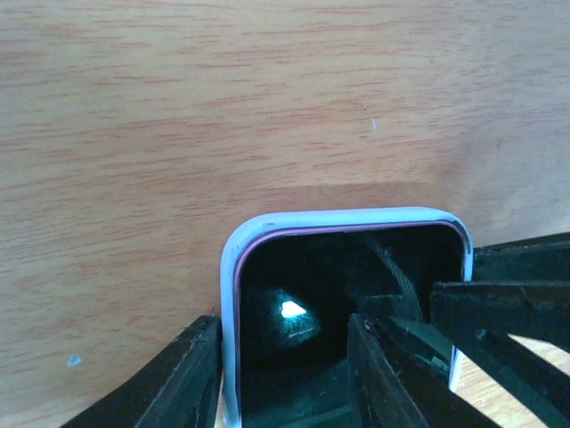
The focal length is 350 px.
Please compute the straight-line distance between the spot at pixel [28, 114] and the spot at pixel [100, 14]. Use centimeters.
~2.7 cm
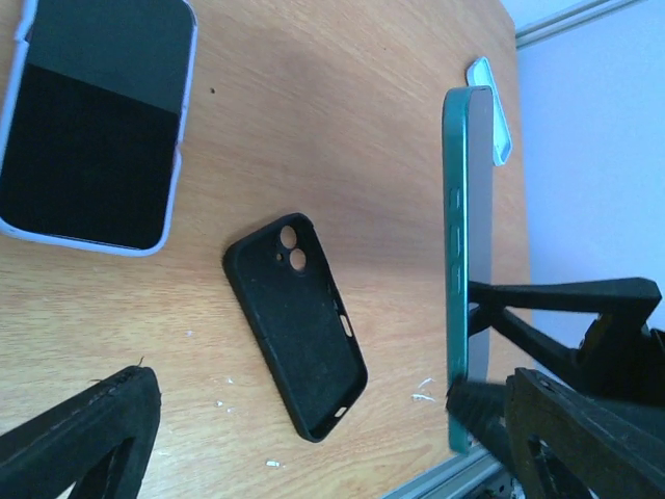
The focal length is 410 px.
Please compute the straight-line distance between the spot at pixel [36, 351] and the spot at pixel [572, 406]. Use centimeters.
~19.9 cm
